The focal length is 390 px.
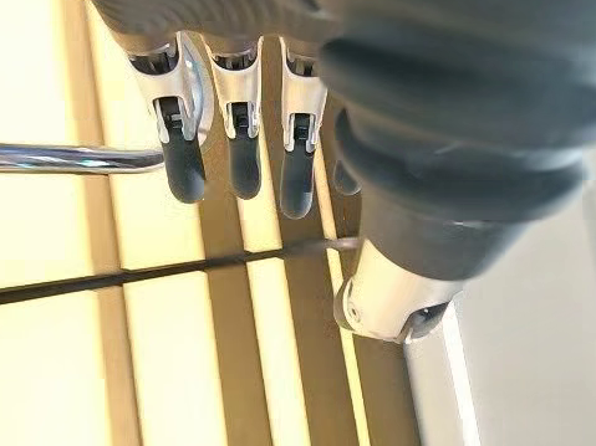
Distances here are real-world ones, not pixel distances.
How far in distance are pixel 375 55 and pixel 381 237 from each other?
52 millimetres

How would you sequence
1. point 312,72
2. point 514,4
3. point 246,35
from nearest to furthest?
1. point 514,4
2. point 246,35
3. point 312,72

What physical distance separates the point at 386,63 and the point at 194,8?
0.163 feet

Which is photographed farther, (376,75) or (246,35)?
(246,35)

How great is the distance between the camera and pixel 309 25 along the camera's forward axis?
91 millimetres

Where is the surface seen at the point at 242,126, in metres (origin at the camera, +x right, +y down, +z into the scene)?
(-0.027, -0.047, 0.187)

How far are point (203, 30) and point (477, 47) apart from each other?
0.068 metres

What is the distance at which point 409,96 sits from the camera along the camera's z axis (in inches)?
2.66

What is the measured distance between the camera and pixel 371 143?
0.080 m

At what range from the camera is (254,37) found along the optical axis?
10.3 cm

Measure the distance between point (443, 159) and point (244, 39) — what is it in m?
0.068

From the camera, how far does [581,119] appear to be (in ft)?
0.210

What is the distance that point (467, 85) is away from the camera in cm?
6.4

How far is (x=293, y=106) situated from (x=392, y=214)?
3.33 inches

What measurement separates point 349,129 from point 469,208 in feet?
0.094

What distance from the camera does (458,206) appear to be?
79 millimetres

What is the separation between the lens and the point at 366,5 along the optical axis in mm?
63

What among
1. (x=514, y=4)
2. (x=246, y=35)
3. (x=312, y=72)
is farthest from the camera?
(x=312, y=72)

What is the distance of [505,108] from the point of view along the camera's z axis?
0.064 meters

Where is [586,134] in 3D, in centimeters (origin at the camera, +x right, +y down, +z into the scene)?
(4.6, -1.4, 6.6)

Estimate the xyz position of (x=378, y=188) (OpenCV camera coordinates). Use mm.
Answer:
(17, -8, 85)

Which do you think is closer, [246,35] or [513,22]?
[513,22]

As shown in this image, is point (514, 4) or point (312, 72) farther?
point (312, 72)
